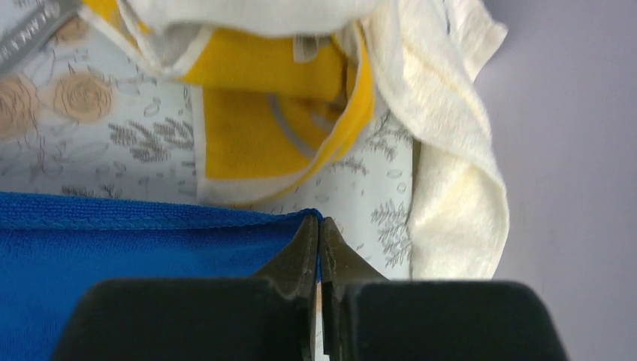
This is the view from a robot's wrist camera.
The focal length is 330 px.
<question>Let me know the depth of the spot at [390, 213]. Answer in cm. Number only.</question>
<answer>22.9</answer>
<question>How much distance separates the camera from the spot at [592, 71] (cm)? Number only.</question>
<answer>18.2</answer>
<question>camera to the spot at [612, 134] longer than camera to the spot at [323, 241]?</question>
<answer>Yes</answer>
